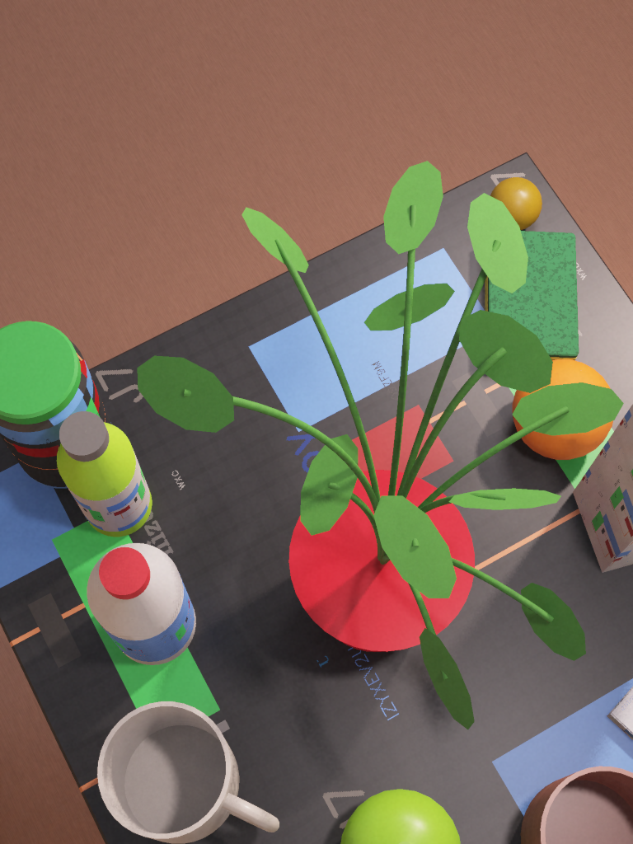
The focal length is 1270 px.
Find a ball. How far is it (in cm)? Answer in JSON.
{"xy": [519, 199], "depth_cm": 101.0}
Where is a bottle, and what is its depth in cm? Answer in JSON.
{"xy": [142, 603], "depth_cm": 79.7}
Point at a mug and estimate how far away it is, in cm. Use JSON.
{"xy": [172, 776], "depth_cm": 89.4}
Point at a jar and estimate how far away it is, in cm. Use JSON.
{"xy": [41, 395], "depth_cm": 83.1}
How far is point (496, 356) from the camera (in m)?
0.595
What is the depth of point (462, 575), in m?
0.836
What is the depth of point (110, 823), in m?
0.887
